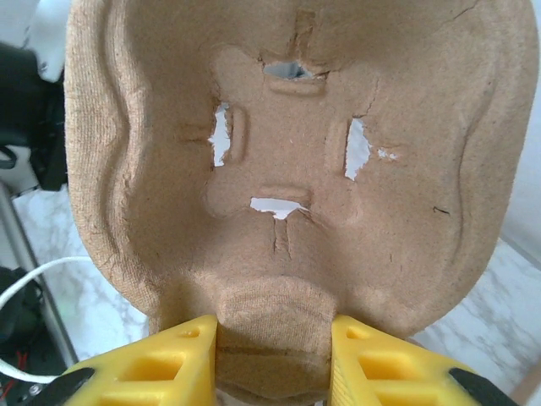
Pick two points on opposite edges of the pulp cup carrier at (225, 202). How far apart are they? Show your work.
True span ~ 10.6 cm
Endpoints: (71, 202), (508, 202)
Apparent span = 508 - 71 = 437 px
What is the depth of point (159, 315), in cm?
8.9
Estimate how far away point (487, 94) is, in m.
0.08
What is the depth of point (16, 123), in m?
0.18
